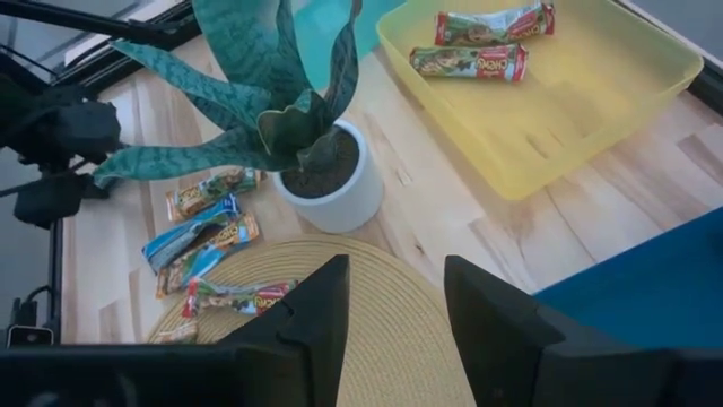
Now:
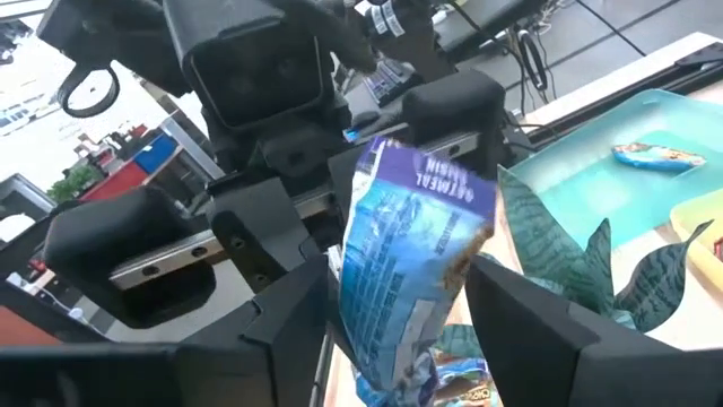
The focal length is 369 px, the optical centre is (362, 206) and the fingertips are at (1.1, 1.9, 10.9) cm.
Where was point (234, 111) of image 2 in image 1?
out of view
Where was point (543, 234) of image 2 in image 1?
[244, 34]
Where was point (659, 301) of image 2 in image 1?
[346, 83]
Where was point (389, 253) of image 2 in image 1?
out of view
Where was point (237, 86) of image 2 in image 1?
out of view
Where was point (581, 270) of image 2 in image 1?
[279, 66]
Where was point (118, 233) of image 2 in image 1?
out of view
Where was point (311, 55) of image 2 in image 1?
out of view
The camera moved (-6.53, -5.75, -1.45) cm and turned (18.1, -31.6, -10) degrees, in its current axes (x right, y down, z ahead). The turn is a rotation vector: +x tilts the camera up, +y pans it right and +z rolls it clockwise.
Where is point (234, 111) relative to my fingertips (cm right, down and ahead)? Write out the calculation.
Same point in image 1: out of view, so can't triangulate
Depth by eye ≈ 14.5 cm
Right of the camera = (x - centre x) * depth / focal length = (234 - 362) * 14.5 / 369 = -5.0 cm
Down from the camera = (y - centre y) * depth / focal length = (111 - 206) * 14.5 / 369 = -3.7 cm
From the fingertips = (right, down, depth) - fingertips = (-5.0, -3.7, 14.5) - (1.1, 1.9, 10.9) = (-6.1, -5.6, 3.6) cm
Would the fingertips close on that exact spot? no
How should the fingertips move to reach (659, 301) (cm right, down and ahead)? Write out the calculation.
Same point in image 1: (346, 83)
Lens distortion: small
With the camera's turn undone = (346, 83) rotated by (-18.1, 31.6, 10) degrees = (577, 216)
Disparity in y = 216 - 301 = -85 px
Pixels from centre = 216 - 206 = 10 px
Depth = (focal length * move down - pixels from centre * move ahead) / disparity = (369 * (-5.75) - 10 * (-1.45)) / (-85) = (-2121.75 - (-14.5)) / (-85) = -2107.25 / (-85) = 24.8 cm
Right of the camera ≈ 20.2 cm
Down from the camera ≈ 6.4 cm
From the fingertips = (right, down, depth) - fingertips = (20.2, 6.4, 24.8) - (1.1, 1.9, 10.9) = (19.1, 4.5, 13.9) cm
Would the fingertips close on that exact spot? no
